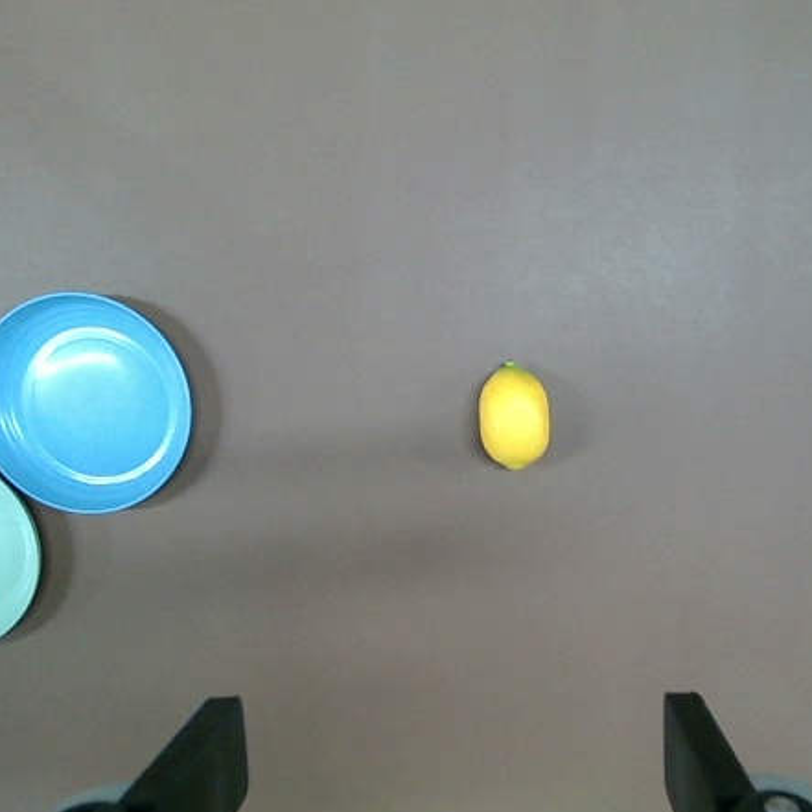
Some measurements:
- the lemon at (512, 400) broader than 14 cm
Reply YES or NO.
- NO
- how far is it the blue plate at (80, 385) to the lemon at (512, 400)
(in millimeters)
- It's about 396 mm.
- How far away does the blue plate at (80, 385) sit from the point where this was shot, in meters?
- Close to 0.642 m.
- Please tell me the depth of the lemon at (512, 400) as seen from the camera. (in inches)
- I'd estimate 23.0 in.
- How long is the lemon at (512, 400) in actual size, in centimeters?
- Probably 8.9 cm.
